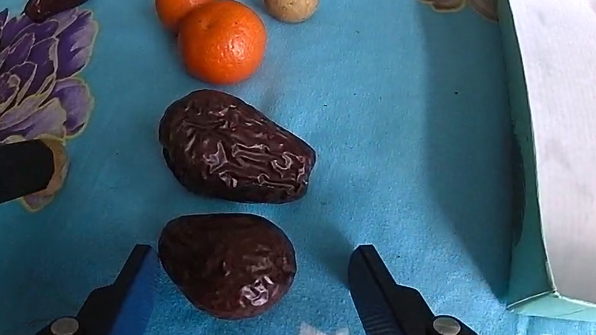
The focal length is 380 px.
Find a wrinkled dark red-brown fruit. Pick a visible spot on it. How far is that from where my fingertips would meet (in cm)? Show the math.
Where the fingertips would meet: pixel (254, 259), depth ~ 12.9 cm
Wrinkled dark red-brown fruit: pixel (230, 264), depth ~ 10.7 cm
Forward = object depth - fingertip depth = 10.7 - 12.9 = -2.2 cm
Right of the fingertips ~ -0.7 cm
Down from the fingertips ~ -0.5 cm
Straight-line distance = sqrt(forward**2 + right**2 + down**2) = sqrt((-2.2)**2 + (-0.7)**2 + (-0.5)**2) = 2.4 cm
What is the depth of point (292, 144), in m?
0.131
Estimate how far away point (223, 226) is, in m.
0.115
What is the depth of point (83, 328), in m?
0.075
